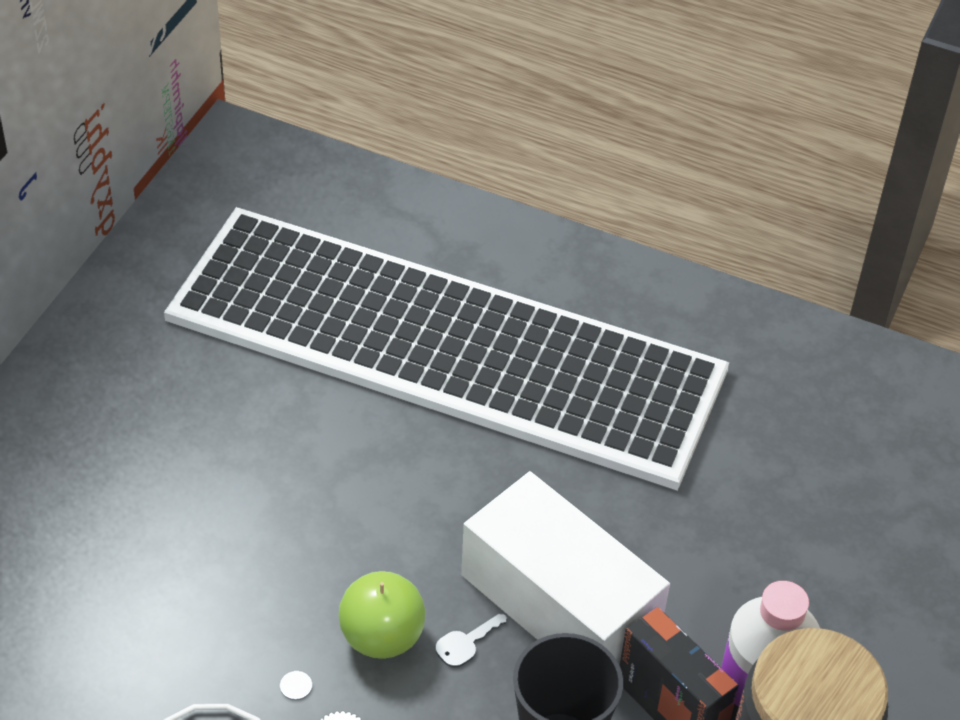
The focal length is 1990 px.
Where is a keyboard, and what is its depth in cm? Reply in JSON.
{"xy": [453, 346], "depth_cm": 157.5}
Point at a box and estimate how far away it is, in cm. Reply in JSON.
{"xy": [673, 673], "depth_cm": 132.3}
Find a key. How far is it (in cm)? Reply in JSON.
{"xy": [464, 643], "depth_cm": 141.0}
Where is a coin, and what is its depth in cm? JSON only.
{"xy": [296, 685], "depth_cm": 138.5}
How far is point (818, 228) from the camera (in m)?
2.770
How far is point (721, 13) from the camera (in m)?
3.068
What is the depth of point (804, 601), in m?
1.290
